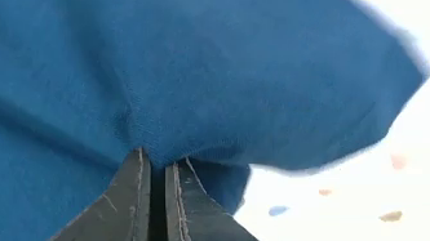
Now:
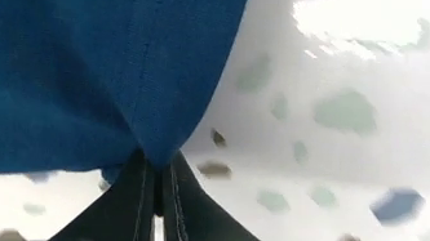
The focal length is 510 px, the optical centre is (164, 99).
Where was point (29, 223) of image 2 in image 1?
hidden
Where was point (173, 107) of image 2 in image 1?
moved
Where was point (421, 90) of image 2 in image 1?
out of view
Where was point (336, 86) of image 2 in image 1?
out of view
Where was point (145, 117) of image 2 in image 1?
moved
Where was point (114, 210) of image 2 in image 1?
on the gripper
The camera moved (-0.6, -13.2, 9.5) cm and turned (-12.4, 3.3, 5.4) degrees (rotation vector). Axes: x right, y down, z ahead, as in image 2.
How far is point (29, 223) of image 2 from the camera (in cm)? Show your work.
Match in image 1: hidden, so can't triangulate
Depth by eye ≈ 18.9 cm
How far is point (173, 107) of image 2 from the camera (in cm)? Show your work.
Match in image 1: it moved, so can't triangulate
Depth by eye ≈ 14.7 cm
